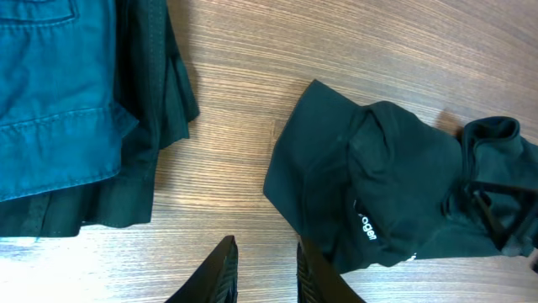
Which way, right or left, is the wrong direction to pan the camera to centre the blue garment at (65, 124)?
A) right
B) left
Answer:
A) right
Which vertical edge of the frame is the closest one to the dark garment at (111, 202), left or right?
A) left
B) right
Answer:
A) left
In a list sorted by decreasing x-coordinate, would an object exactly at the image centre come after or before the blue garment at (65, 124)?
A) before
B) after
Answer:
A) before
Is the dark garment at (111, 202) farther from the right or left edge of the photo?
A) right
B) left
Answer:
A) right
